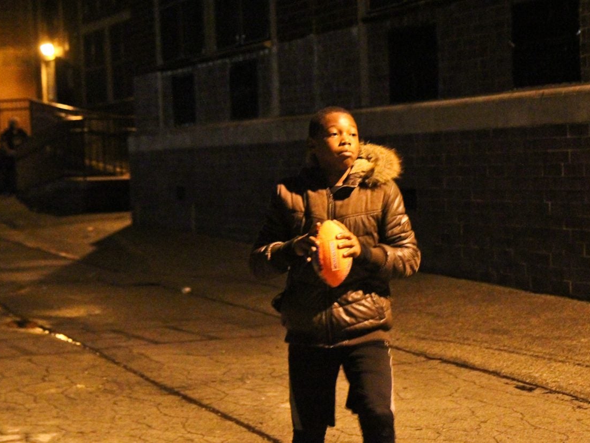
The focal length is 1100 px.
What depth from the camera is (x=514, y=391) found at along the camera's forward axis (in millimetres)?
7199

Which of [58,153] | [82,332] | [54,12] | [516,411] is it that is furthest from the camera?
[54,12]

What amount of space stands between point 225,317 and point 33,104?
1820 cm

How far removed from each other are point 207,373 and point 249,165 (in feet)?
29.5

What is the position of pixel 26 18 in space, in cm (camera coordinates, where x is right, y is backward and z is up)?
(-790, -3277, 597)

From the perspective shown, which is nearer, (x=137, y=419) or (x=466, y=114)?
(x=137, y=419)

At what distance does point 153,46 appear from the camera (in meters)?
20.2

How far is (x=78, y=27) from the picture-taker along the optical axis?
97.5ft

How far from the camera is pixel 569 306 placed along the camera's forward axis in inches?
402

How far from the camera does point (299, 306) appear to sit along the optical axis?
4568 mm

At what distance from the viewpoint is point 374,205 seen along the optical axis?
4554mm

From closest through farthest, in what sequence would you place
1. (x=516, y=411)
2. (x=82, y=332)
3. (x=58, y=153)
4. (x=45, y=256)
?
1. (x=516, y=411)
2. (x=82, y=332)
3. (x=45, y=256)
4. (x=58, y=153)

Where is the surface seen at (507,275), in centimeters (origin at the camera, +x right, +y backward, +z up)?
(221, -1142, -56)

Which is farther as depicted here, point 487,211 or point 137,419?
point 487,211

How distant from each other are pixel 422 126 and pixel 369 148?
8.18 metres

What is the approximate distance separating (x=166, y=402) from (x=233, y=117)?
35.5ft

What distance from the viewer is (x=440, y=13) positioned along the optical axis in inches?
494

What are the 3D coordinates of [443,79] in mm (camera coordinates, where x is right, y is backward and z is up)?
(1695, -12522, 1619)

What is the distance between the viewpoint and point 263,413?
6.81m

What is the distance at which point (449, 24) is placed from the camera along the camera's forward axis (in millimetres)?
12419

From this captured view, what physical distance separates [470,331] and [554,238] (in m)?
1.85

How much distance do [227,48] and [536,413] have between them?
11.9 metres

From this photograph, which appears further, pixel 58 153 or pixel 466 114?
pixel 58 153
